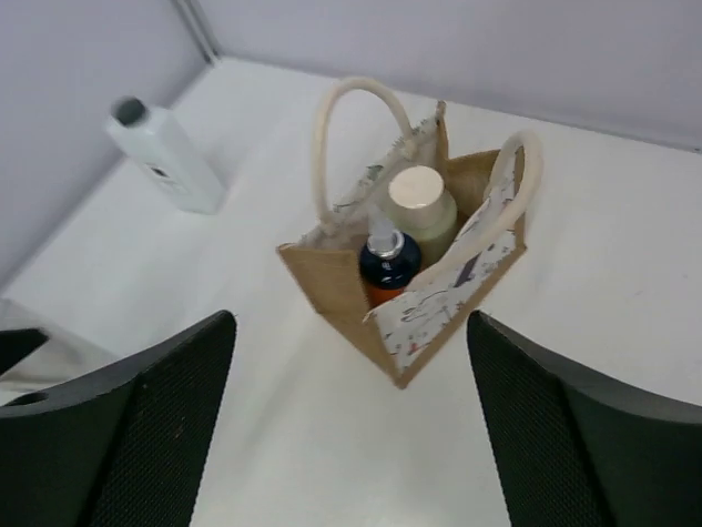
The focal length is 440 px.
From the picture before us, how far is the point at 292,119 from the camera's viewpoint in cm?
69.6

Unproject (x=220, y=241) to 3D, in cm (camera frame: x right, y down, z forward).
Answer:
(-18.2, -3.1, 60.4)

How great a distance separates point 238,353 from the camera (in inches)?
20.10

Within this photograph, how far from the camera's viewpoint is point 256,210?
616 mm

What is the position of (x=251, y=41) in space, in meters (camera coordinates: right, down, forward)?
(-0.178, -0.395, 0.772)

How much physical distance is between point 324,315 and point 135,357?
1.329ft

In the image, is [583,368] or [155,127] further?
[155,127]

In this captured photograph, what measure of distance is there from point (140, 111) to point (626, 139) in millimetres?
590

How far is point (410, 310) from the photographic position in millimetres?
367

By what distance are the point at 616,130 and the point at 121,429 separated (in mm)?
652

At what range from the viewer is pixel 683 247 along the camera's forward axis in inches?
17.88

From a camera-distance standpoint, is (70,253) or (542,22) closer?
(542,22)

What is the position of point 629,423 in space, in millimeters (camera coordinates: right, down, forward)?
(39, 23, 60)

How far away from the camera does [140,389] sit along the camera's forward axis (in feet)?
0.283

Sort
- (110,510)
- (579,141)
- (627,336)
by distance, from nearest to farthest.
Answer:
(110,510)
(627,336)
(579,141)

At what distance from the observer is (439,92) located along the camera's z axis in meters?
0.659

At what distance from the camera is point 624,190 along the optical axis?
0.502 m

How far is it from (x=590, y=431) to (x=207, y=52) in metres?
0.924

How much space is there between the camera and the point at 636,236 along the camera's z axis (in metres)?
0.472

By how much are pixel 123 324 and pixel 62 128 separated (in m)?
0.336

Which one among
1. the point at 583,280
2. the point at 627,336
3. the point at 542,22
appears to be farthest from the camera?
the point at 542,22

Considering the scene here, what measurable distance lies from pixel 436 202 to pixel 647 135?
36.8cm

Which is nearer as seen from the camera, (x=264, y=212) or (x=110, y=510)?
(x=110, y=510)
